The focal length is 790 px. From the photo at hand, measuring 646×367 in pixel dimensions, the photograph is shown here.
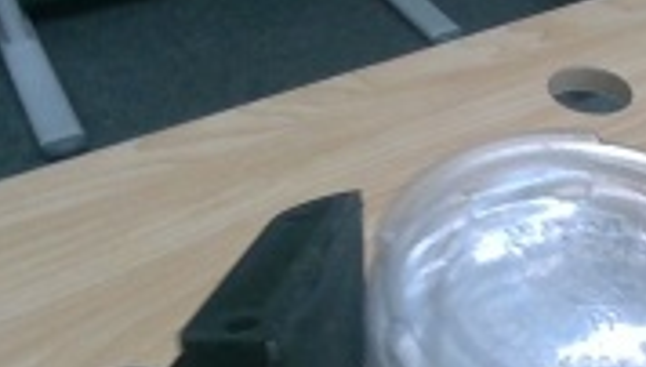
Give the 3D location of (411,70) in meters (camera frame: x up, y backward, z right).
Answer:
(0.066, -0.467, 0.053)

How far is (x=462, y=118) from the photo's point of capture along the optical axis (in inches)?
16.87

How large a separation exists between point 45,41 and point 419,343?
67.59 inches

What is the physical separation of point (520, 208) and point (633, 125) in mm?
349

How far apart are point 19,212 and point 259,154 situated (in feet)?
0.357

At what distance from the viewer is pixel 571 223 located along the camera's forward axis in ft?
0.314

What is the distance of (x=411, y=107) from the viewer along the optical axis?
1.440 feet

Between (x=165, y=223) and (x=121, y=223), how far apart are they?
19 mm

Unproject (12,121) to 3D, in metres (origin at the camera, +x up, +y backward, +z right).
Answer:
(0.102, -1.504, -0.514)

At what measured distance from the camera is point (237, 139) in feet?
1.392

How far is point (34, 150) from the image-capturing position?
4.704ft

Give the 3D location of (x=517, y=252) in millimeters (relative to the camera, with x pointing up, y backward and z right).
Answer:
(-8, -94, 24)

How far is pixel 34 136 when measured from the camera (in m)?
1.461

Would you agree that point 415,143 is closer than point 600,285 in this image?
No

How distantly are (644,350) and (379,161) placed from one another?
32.3 centimetres

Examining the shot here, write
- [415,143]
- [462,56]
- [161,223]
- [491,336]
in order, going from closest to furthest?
[491,336] < [161,223] < [415,143] < [462,56]

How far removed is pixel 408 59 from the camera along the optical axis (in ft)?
1.563

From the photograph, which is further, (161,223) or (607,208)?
(161,223)

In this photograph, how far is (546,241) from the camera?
94 mm

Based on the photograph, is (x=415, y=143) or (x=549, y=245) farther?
(x=415, y=143)

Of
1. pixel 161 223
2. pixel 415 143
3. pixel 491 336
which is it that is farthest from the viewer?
pixel 415 143

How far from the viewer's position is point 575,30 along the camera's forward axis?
49.3 centimetres

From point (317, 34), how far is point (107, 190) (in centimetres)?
130.6
